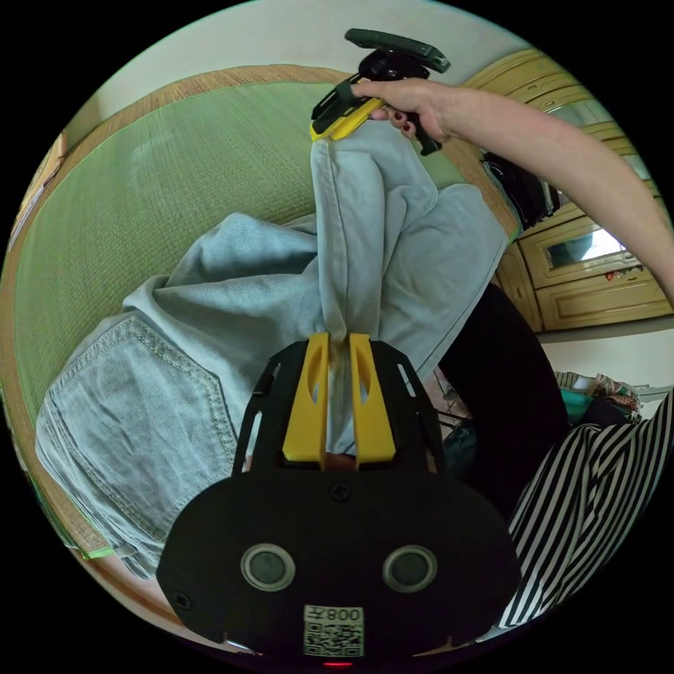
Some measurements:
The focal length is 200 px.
**Question:** camera distance: the surface at [351, 502] less than the surface at [215, 477]?
**Answer:** Yep.

**Question:** How much is the distance from the surface at [215, 477] to the surface at [351, 502]?
**Answer:** About 22.8 cm.

